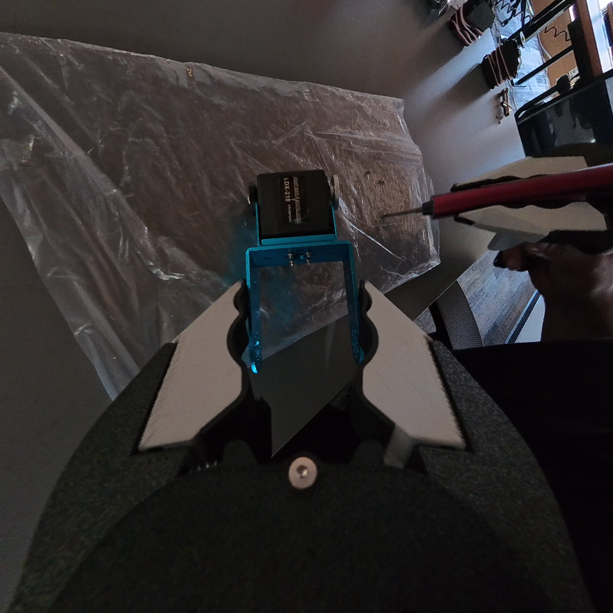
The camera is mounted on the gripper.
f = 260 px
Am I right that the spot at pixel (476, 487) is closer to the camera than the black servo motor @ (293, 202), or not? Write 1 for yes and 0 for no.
1

